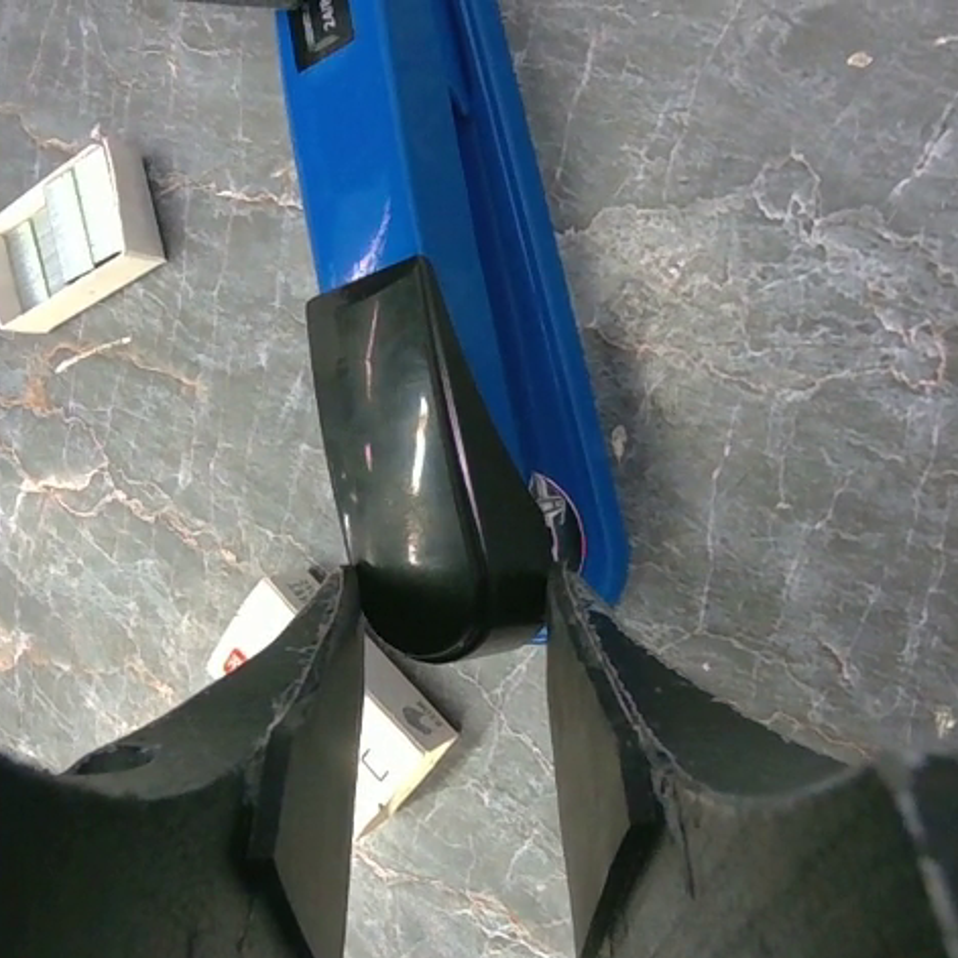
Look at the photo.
Question: If the gripper moves 2 centimetres in the direction it points, is it still short of the stapler at 464,446, or not? Return a boolean.
Answer: false

Question: Does the extended centerline of the gripper come within 1.2 centimetres of the stapler at 464,446? Return a boolean.
Answer: false

